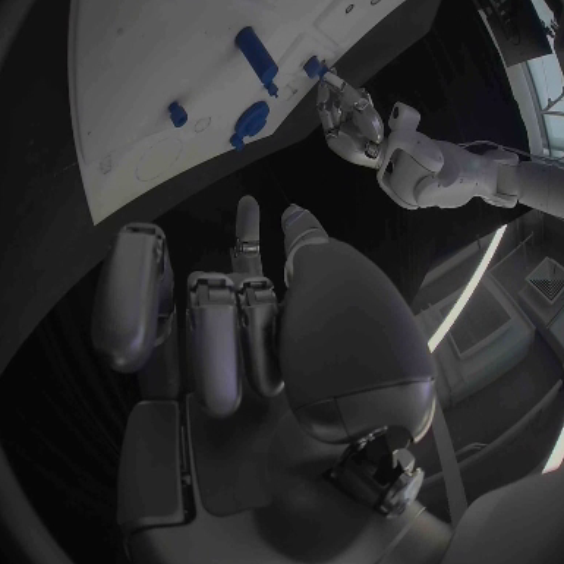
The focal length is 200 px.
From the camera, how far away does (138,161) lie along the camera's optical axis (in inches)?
6.48

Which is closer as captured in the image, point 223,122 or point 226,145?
point 223,122

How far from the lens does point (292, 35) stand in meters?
0.146

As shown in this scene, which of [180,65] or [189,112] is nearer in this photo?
[180,65]

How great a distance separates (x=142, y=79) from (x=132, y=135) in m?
0.047

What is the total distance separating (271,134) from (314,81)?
0.160 metres

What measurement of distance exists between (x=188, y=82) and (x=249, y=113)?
15.3 centimetres

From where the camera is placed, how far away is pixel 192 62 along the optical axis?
0.099m

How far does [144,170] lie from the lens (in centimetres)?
18.6

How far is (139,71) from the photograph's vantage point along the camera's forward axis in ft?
0.244

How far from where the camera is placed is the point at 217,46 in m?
0.100

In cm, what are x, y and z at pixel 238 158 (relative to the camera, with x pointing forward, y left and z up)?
(43.2, 10.8, 23.5)

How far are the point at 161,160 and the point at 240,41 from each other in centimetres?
15.4

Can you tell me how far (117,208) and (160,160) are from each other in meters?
0.077

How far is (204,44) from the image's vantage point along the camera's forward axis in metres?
0.091

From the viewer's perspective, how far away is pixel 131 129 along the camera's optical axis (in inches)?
4.29

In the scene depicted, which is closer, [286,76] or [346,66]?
[286,76]

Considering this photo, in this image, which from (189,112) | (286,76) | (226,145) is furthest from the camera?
(226,145)

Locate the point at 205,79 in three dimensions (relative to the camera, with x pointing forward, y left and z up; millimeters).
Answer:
(126, 67, 137)

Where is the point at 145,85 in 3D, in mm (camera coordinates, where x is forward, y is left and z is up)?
(87, 94, 102)

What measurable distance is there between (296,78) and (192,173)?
22.7cm

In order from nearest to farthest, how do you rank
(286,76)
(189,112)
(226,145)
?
(189,112) < (286,76) < (226,145)

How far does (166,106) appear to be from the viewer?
118mm
